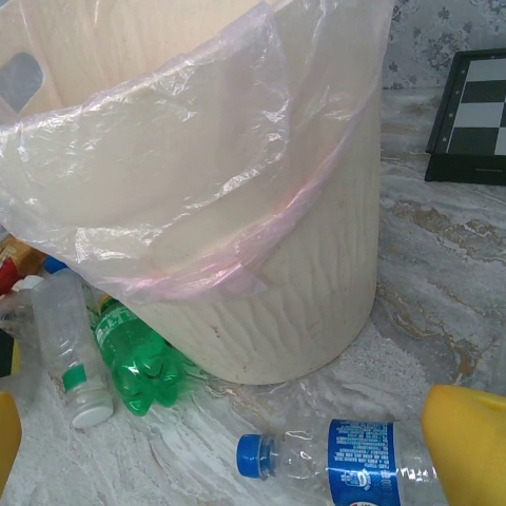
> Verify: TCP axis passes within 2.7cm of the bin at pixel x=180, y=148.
no
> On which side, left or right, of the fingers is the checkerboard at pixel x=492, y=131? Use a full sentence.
To reach the checkerboard at pixel x=492, y=131, the hand has to go right.
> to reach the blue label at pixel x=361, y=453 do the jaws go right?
yes
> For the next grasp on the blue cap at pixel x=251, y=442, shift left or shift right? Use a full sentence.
The blue cap at pixel x=251, y=442 is positioned to the gripper's right.
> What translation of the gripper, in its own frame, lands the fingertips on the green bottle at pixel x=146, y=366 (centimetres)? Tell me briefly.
Go 6.1cm to the left, 16.9cm down and 21.2cm forward.
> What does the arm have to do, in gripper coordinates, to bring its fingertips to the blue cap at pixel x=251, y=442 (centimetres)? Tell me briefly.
It's 2.6cm to the right, 18.6cm down and 14.7cm forward.
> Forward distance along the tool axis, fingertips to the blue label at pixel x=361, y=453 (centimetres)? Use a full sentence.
Projected onto the approach axis, the distance from the fingertips to the blue label at pixel x=361, y=453 comes to 11.1cm.
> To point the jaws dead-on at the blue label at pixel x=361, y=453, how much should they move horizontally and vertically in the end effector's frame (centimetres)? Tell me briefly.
The gripper should go 9.1cm to the right and 15.4cm down.
